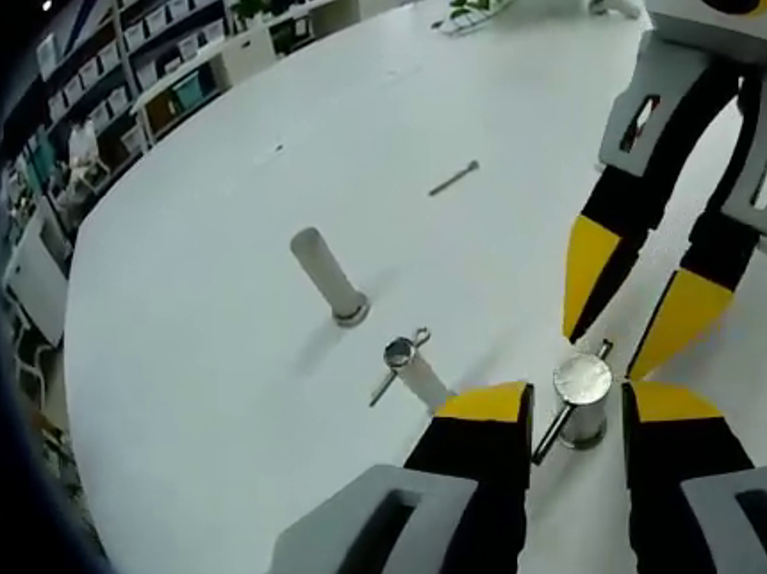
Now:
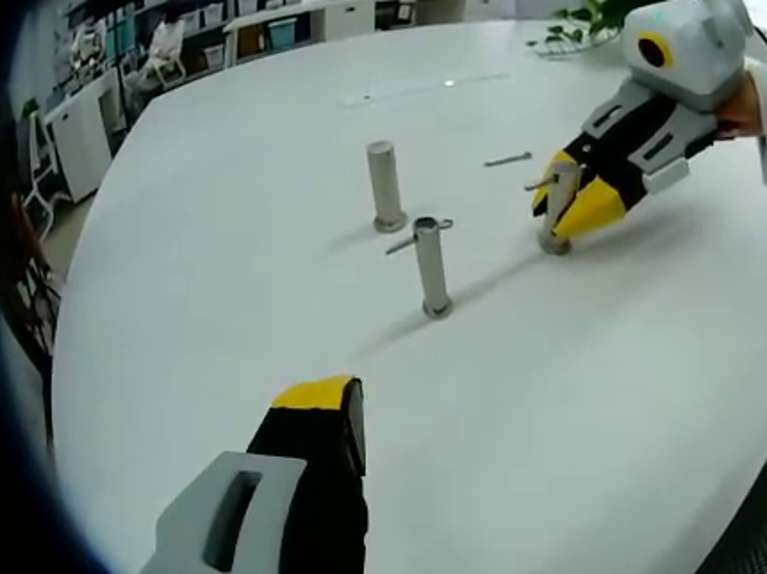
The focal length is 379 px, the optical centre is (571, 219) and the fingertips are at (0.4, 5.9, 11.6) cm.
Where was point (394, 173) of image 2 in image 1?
[328, 257]
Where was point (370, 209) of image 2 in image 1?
[320, 301]
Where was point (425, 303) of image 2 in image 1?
[430, 417]
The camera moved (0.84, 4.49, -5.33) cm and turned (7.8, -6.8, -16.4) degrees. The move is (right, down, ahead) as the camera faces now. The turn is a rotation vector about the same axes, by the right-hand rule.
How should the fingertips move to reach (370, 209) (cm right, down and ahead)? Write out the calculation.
In image 1: (320, 301)
Lens distortion: noticeable, but triangulation still works here
Corrected for the turn = (320, 301) rotated by (-7.8, 6.8, 16.4) degrees = (356, 282)
Disparity in y = 282 - 209 = 73 px
Pixels from centre = 282 - 219 = 63 px
Depth = (focal length * move down - pixels from centre * move ahead) / disparity = (379 * 4.49 - 63 * (-5.33)) / 73 = (1701.71 - (-335.79)) / 73 = 2037.5 / 73 = 27.9 cm
Right of the camera: about -16.5 cm
Down from the camera: about -0.8 cm
From the fingertips = (right, down, depth) - fingertips = (-16.5, -0.8, 27.9) - (0.4, 5.9, 11.6) = (-16.9, -6.7, 16.3) cm
Between the fingers? no
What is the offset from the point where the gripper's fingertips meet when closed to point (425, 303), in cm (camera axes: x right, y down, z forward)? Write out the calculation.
In image 1: (430, 417)
Lens distortion: too large to triangulate
Estimated depth: about 20.5 cm
Right of the camera: about -8.5 cm
Down from the camera: about 4.9 cm
From the fingertips = (right, down, depth) - fingertips = (-8.5, 4.9, 20.5) - (0.4, 5.9, 11.6) = (-8.9, -1.0, 8.9) cm
Between the fingers? no
